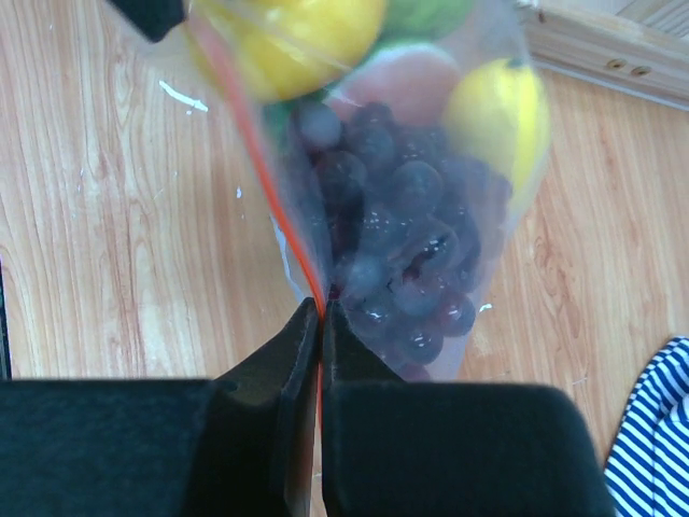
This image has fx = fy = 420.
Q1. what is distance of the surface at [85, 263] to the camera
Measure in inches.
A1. 9.7 in

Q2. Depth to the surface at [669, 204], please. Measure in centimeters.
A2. 36.0 cm

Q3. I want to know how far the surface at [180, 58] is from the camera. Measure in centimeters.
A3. 27.2 cm

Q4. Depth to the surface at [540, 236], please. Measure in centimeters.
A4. 32.6 cm

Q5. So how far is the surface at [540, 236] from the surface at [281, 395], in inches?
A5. 12.1 in

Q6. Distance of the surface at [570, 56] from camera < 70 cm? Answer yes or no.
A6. yes

